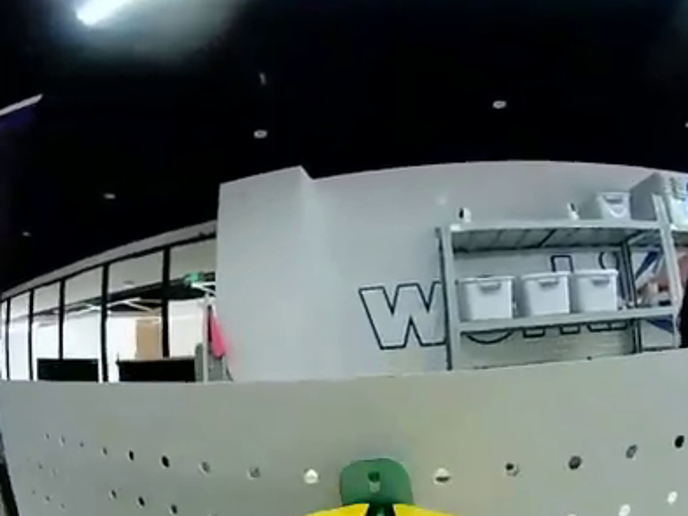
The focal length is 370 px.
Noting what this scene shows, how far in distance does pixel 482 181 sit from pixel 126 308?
13.239ft

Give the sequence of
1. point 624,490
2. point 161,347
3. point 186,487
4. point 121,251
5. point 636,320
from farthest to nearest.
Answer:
point 121,251 → point 161,347 → point 636,320 → point 186,487 → point 624,490

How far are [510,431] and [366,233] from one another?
2.70 metres

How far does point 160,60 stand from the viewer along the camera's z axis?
6.111ft

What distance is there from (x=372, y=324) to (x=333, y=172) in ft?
4.40

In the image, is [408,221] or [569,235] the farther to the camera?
[408,221]

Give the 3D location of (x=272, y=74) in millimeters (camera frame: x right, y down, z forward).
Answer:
(-481, -1225, 2199)

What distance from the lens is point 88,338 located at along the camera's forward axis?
154.24 inches

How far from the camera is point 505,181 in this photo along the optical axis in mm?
2660

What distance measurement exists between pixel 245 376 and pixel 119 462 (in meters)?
2.59

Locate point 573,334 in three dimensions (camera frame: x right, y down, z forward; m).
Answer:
(1.582, 0.473, 2.174)

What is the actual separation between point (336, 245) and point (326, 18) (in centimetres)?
165.2

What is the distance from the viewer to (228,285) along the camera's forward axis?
2.76m

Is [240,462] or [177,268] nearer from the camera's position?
[240,462]

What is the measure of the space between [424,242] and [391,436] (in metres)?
2.64

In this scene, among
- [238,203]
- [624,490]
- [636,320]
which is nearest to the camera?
[624,490]

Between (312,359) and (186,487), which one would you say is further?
(312,359)

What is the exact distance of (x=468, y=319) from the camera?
1.91m

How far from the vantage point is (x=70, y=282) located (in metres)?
4.22

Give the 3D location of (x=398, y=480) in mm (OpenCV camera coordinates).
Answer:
(18, 75, 109)

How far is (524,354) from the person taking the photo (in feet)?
7.29

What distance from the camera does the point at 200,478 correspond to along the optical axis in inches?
5.35

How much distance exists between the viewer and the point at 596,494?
0.09 m
